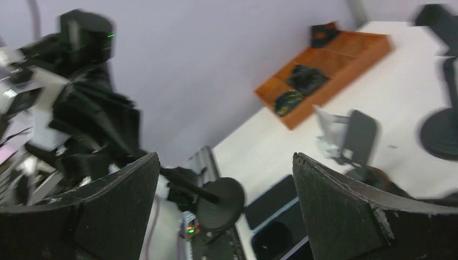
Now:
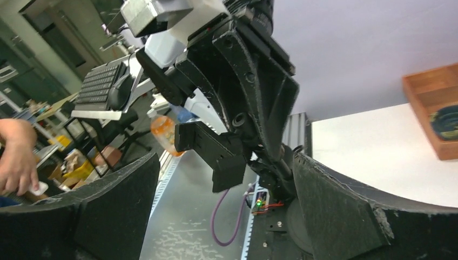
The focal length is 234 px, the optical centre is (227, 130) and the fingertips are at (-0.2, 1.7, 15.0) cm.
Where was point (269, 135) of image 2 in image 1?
[128, 143]
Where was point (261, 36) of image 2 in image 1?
[98, 89]
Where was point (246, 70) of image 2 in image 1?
[92, 110]
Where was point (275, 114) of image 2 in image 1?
[129, 130]
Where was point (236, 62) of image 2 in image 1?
[83, 107]
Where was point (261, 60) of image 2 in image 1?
[105, 103]
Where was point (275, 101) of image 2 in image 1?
[125, 123]
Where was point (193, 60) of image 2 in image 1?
[59, 118]
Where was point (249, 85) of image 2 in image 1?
[100, 118]
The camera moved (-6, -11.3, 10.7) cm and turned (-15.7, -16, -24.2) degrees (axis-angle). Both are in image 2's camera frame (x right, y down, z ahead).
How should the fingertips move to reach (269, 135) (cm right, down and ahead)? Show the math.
In image 1: (128, 143)
Lens distortion: small
Corrected for the turn = (128, 143) rotated by (15.7, 16, 24.2) degrees = (211, 53)
Parallax in y = 53 - 135 = -82 px
Pixels from centre = 53 - 130 = -77 px
Depth = (focal length · move down - pixels from centre · move ahead) / parallax = (234 · (-11.3) - (-77) · 10.7) / (-82) = (-2644.2 - (-823.9)) / (-82) = -1820.3 / (-82) = 22.2 cm
Right of the camera = (x - centre x) · depth / focal length = (269 - 227) · 22.2 / 234 = 4.0 cm
Down from the camera = (y - centre y) · depth / focal length = (135 - 130) · 22.2 / 234 = 0.5 cm
From the fingertips = (right, down, depth) - fingertips = (4.0, 0.5, 22.2) - (-0.2, 1.7, 15.0) = (4.2, -1.2, 7.2) cm
Is that point where the fingertips would close? no
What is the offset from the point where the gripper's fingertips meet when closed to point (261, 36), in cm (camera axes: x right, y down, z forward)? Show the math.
In image 1: (98, 89)
Lens distortion: small
Corrected for the turn = (98, 89) rotated by (15.7, 16, 24.2) degrees = (204, -12)
Parallax in x = 204 - 261 = -57 px
Pixels from centre = 204 - 227 = -23 px
Depth = (focal length · move right - pixels from centre · move ahead) / parallax = (234 · (-6) - (-23) · 10.7) / (-57) = (-1404 - (-246.1)) / (-57) = -1157.9 / (-57) = 20.3 cm
Right of the camera = (x - centre x) · depth / focal length = (261 - 227) · 20.3 / 234 = 2.9 cm
Down from the camera = (y - centre y) · depth / focal length = (36 - 130) · 20.3 / 234 = -8.2 cm
From the fingertips = (right, down, depth) - fingertips = (2.9, -8.2, 20.3) - (-0.2, 1.7, 15.0) = (3.1, -9.9, 5.3) cm
Is that point where the fingertips would close? no
